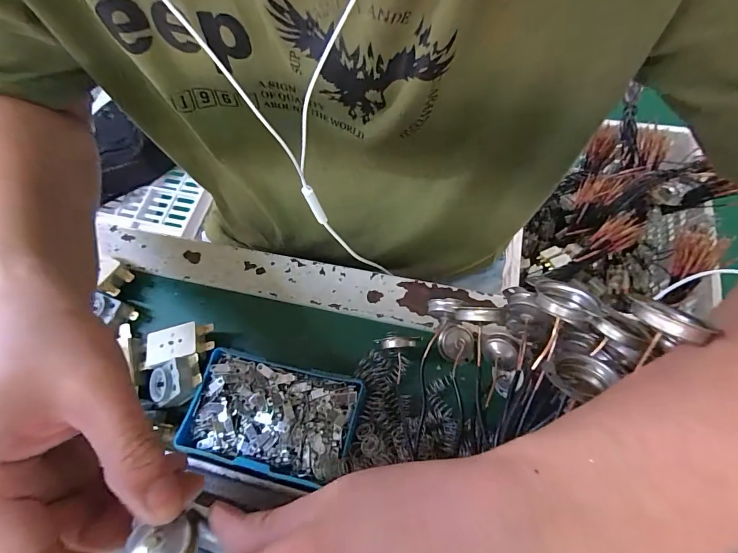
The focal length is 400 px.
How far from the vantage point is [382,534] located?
120 mm

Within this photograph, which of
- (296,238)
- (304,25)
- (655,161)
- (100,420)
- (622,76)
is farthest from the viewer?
(655,161)

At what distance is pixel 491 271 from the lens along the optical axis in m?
0.439

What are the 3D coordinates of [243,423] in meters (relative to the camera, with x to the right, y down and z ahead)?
(-0.087, 0.101, 0.273)

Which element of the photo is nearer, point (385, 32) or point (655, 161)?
point (385, 32)

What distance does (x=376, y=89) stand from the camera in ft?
0.724

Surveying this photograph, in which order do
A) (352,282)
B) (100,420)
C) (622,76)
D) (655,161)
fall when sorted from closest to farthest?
1. (100,420)
2. (622,76)
3. (352,282)
4. (655,161)

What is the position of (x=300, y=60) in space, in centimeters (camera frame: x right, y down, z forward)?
(-3.8, -12.1, 22.2)

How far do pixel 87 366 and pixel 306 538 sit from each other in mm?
108

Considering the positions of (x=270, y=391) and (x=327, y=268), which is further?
(x=327, y=268)

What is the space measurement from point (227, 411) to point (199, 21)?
0.782 ft

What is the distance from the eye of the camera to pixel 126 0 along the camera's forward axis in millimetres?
208

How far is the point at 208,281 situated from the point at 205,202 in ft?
1.106

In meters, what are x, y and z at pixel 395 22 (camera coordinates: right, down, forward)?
(0.012, -0.119, 0.185)

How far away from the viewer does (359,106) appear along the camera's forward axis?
9.40 inches

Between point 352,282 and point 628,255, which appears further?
point 628,255

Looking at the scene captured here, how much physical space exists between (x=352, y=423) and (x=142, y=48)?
259 millimetres

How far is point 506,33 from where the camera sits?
17.9cm

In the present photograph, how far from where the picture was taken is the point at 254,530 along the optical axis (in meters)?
0.156

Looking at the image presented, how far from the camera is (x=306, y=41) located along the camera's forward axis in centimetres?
21.1

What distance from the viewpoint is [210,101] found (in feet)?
0.866

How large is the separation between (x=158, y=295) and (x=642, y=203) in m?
0.857

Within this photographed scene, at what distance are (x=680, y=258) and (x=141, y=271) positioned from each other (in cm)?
82.0
